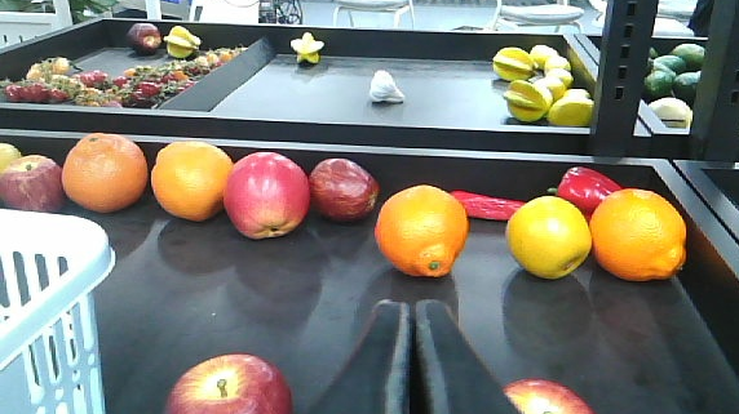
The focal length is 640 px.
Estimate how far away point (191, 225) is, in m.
0.745
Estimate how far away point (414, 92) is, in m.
1.270
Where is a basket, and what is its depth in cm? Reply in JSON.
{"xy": [56, 256], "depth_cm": 42.5}
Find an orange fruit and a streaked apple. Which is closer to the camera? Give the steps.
Orange fruit: at (420, 232), depth ≈ 60.6 cm
Streaked apple: at (268, 187), depth ≈ 67.6 cm
Comparison: 60.6 < 67.6
Answer: orange fruit
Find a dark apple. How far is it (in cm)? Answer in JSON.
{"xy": [228, 410], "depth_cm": 38.1}
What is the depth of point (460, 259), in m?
0.683
